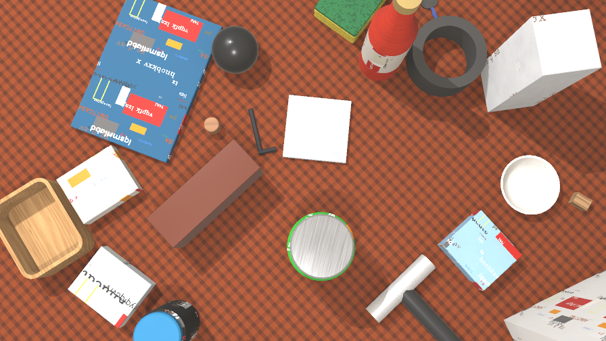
the depth at the box near (99, 185)? Roughly is fine.
80 centimeters
In this picture, how far from the camera is the tile near (316, 129)? Roughly is fine.
83 centimeters
Can you estimate how far the tile near (316, 129) is from the box near (99, 185)? Roughly is fine.
32 centimeters
Distance of the spot at (17, 229) from the lens? Roughly is fine.
81 centimeters
